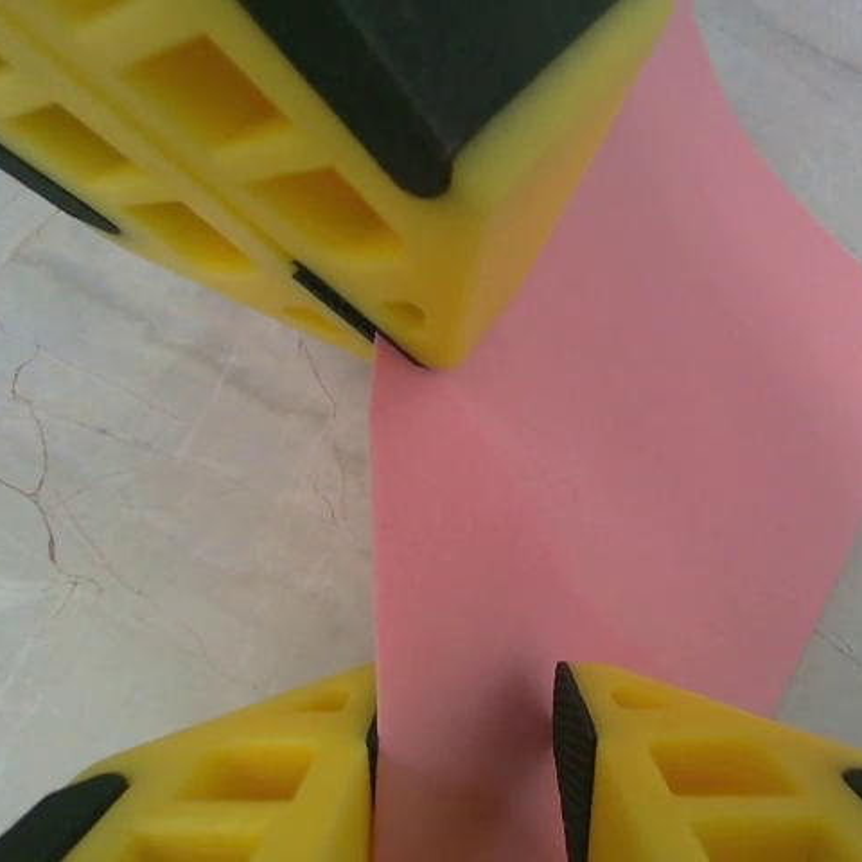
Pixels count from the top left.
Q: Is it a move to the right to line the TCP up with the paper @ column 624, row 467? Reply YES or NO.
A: YES
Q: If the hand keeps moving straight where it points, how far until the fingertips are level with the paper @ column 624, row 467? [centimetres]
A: approximately 4.0 cm
